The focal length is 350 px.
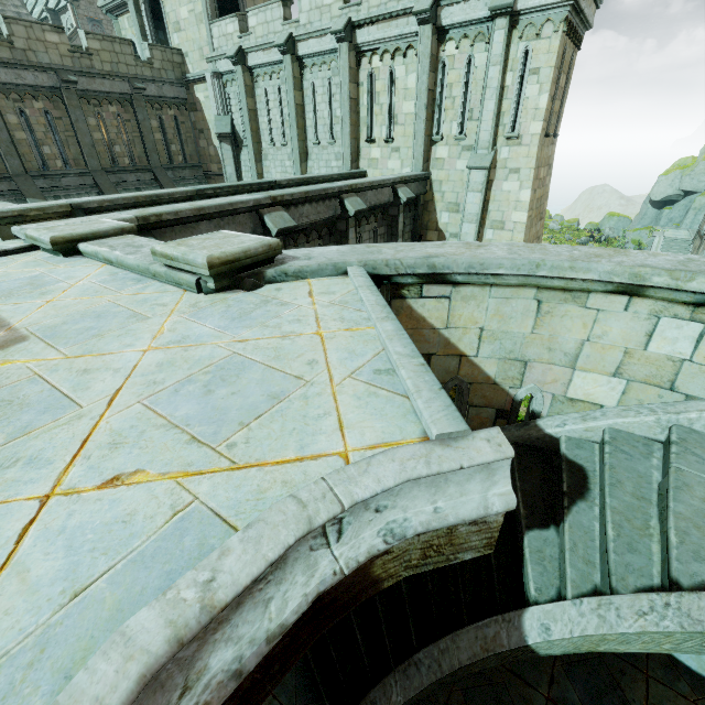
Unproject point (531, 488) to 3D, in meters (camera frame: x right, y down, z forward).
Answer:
(1.98, 1.50, 3.90)

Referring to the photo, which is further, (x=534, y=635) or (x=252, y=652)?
(x=534, y=635)

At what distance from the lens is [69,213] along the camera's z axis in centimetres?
812

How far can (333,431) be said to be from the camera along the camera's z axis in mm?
1740

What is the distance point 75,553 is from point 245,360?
1.31 m

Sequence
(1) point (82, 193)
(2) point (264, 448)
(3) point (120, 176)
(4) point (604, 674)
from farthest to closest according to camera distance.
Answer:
(3) point (120, 176) → (1) point (82, 193) → (4) point (604, 674) → (2) point (264, 448)

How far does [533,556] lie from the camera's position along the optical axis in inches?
128

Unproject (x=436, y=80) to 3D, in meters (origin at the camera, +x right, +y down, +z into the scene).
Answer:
(3.21, -10.33, 13.41)

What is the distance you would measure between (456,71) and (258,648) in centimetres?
1681

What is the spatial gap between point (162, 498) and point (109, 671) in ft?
1.92

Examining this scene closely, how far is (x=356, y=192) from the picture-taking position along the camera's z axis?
1125 cm

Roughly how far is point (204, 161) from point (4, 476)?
25914 millimetres

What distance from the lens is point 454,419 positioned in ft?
5.44

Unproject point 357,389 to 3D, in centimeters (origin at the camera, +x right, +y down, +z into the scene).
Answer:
(3, 21, 204)

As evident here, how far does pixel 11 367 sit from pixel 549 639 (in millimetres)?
4217

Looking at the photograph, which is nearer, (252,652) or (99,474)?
(252,652)

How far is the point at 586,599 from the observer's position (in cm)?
257

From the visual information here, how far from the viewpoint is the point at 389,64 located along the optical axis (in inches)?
556

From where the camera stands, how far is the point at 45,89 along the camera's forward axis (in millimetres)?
16047

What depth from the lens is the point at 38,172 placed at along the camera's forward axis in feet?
54.2

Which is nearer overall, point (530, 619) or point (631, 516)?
point (530, 619)

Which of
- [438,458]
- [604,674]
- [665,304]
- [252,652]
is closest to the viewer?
[252,652]

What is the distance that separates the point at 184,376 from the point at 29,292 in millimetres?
2755
